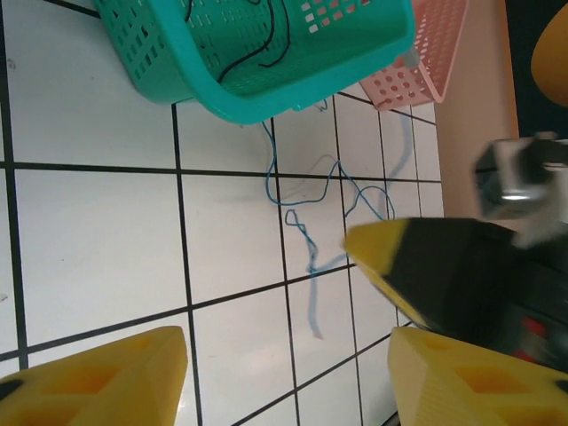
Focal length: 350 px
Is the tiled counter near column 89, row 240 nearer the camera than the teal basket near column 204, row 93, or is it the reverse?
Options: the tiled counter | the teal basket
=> the teal basket
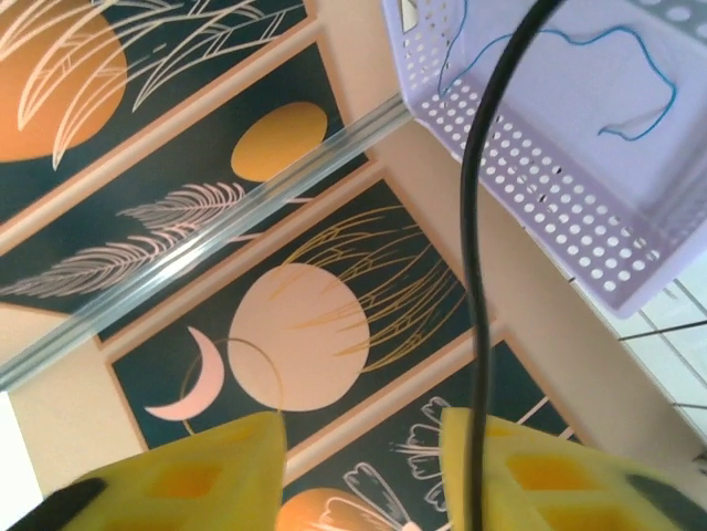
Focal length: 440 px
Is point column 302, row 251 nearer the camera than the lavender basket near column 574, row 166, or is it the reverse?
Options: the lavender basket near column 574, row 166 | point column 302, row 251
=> the lavender basket near column 574, row 166
